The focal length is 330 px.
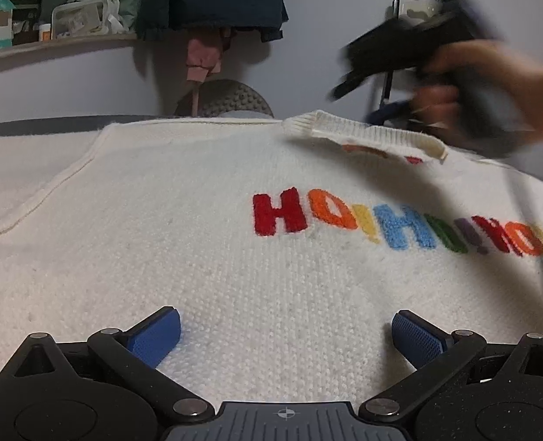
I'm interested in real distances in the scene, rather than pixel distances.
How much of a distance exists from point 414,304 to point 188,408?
13.5 centimetres

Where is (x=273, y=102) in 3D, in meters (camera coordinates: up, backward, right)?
(0.560, -1.504, 0.004)

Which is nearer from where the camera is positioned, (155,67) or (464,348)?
(464,348)

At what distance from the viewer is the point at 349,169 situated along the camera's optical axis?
0.963 ft

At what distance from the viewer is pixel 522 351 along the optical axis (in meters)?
0.068

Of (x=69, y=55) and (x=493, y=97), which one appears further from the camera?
(x=69, y=55)

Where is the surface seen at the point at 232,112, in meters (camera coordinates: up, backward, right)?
(0.456, -1.338, -0.165)

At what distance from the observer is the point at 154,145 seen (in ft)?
1.001

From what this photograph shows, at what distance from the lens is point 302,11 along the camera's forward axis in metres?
1.276

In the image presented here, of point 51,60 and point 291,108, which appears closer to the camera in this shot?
point 51,60

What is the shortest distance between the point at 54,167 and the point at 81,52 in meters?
0.736

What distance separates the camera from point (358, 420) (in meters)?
0.057

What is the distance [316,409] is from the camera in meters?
0.060

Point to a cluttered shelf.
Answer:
[23,40]

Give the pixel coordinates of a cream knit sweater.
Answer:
[207, 237]

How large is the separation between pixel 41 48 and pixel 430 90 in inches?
32.06

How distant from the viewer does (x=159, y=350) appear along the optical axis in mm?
112

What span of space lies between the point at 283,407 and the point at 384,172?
272mm

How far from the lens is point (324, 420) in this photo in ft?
0.184
